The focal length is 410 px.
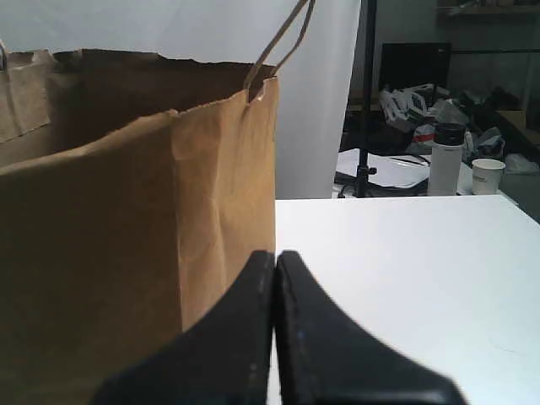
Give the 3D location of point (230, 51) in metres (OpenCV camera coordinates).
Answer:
(-0.095, -0.326, 1.020)

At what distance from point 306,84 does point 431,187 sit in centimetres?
43.1

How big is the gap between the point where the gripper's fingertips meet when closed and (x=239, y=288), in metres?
0.031

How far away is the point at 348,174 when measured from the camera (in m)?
1.198

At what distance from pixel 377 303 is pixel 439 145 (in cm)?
68.3

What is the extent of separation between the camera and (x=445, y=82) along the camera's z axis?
363.8 centimetres

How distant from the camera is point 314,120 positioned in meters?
1.010

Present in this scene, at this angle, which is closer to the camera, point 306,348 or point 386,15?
point 306,348

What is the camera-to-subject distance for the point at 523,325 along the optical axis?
0.439 meters

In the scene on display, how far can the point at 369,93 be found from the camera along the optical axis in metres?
0.972

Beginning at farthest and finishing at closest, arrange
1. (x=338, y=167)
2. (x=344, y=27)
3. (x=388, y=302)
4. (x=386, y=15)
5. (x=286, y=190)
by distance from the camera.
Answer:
(x=386, y=15)
(x=338, y=167)
(x=286, y=190)
(x=344, y=27)
(x=388, y=302)

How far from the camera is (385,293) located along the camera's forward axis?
19.34 inches

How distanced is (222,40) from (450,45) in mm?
3095

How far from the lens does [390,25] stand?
3.453 metres

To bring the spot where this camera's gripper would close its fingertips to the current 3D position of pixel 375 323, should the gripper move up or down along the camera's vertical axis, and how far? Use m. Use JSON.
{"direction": "down", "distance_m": 0.114}

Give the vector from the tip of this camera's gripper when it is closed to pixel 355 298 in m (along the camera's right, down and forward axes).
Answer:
(0.098, 0.097, 0.364)

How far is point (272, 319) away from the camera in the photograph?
0.101 m

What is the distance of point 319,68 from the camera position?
0.974 meters

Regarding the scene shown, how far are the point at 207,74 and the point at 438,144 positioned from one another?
807 mm

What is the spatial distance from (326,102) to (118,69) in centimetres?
64.8

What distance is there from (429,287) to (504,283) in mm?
92

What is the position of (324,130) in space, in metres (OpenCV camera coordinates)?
(0.130, -0.130, 0.986)

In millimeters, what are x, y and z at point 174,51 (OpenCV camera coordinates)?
(-233, -327, 1024)

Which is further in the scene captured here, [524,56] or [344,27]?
[524,56]

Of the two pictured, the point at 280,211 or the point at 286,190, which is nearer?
the point at 280,211

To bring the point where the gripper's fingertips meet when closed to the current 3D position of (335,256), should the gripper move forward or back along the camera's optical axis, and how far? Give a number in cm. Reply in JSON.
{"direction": "forward", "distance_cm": 44.5}

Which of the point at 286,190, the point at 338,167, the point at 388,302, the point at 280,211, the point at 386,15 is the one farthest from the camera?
the point at 386,15
